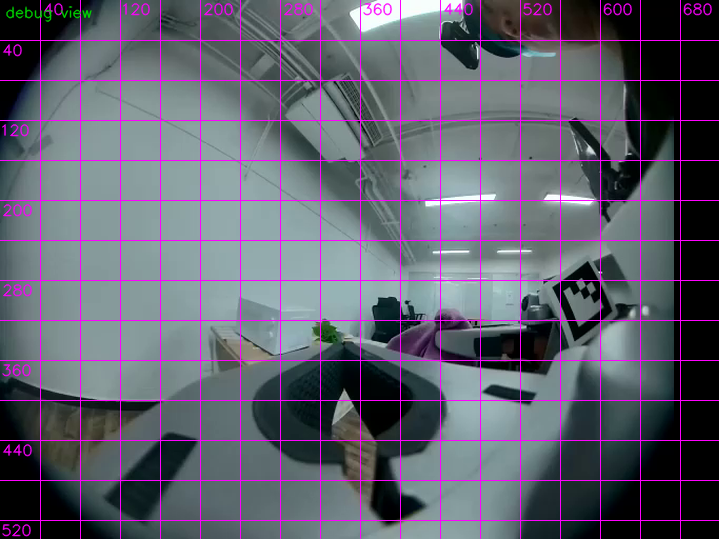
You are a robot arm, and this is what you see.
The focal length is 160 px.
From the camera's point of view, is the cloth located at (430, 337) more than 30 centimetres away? no
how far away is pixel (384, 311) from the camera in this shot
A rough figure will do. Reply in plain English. Approximately 270 centimetres.
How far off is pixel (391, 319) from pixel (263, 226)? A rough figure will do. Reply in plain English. It comes to 246 centimetres.
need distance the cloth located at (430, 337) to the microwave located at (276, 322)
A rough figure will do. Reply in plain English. approx 76 centimetres
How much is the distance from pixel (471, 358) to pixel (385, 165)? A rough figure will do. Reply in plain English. It comes to 345 centimetres.
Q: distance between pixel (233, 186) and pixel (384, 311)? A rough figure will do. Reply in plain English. Somewhere around 276 centimetres.
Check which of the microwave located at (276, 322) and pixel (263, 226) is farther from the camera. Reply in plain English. Looks like pixel (263, 226).
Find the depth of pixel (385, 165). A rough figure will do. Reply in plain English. Somewhere near 276 centimetres.
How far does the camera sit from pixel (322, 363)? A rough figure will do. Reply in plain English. Around 8 centimetres.
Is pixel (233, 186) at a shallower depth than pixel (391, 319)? yes
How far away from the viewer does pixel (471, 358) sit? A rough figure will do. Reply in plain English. About 13 centimetres from the camera.
